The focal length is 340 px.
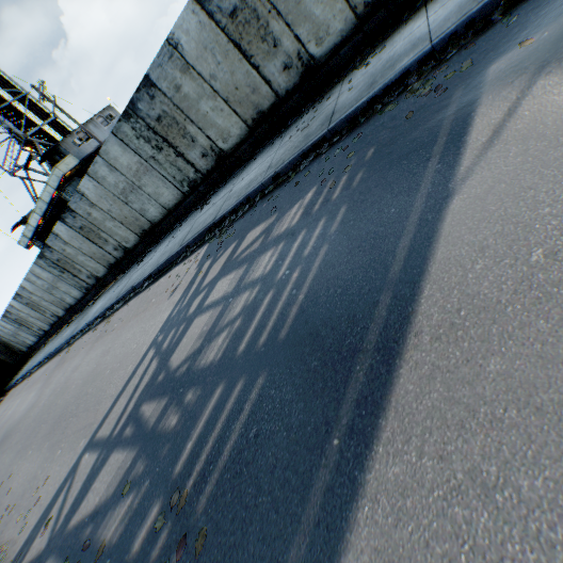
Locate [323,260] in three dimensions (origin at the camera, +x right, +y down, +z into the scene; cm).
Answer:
(46, -23, 373)

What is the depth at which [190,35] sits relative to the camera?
8.23 meters

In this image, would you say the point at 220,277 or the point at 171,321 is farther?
the point at 171,321

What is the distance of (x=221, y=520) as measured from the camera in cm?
249

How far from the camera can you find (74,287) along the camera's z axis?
18864 millimetres

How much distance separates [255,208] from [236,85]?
3958 mm

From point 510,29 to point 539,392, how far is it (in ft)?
14.4

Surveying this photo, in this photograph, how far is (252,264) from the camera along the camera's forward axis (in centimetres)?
525

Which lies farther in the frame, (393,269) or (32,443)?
(32,443)

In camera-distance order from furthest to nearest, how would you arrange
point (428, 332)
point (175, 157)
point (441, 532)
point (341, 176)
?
point (175, 157) → point (341, 176) → point (428, 332) → point (441, 532)

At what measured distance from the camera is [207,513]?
2637 millimetres

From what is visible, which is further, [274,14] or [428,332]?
[274,14]

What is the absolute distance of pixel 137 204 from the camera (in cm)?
1291

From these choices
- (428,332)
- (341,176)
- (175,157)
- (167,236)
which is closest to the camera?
(428,332)

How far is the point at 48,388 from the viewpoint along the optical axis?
41.5 ft

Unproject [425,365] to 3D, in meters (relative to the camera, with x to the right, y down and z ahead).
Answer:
(0.88, 0.51, 2.06)

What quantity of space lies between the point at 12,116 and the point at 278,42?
35.2m

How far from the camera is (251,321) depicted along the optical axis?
410 cm

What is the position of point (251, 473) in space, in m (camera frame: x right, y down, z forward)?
(-0.23, 1.44, 2.56)

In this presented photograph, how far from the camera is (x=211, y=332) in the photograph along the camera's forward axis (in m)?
4.78

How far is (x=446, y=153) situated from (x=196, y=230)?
7.22 metres

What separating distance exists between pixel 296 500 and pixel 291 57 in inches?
351

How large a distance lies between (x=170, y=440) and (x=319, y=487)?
227 centimetres
